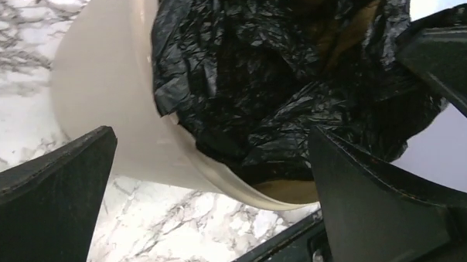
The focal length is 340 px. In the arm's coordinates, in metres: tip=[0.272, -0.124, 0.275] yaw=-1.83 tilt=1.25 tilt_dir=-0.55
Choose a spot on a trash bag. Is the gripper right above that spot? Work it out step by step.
Trash bag: at (284, 25)
Spot straight below the gripper: (201, 135)
Error right in the image ≈ 0.038 m
Error up in the image ≈ 0.060 m
Image right, in the arm's axes = (cos(yaw), sin(yaw)) = (cos(-1.83), sin(-1.83)) = (-0.256, -0.967)
Image up, in the arm's axes = (-sin(yaw), cos(yaw)) = (0.967, -0.256)
Move = error right × image right + error up × image up = 0.038 × (-0.256, -0.967) + 0.060 × (0.967, -0.256) = (0.048, -0.052) m
New position = tip + move = (0.272, -0.124) + (0.048, -0.052) = (0.320, -0.176) m
Length of the move = √(0.048² + (-0.052)²) = 0.071 m
Lined up (within 0.02 m)? 0.071 ≥ 0.02, so no
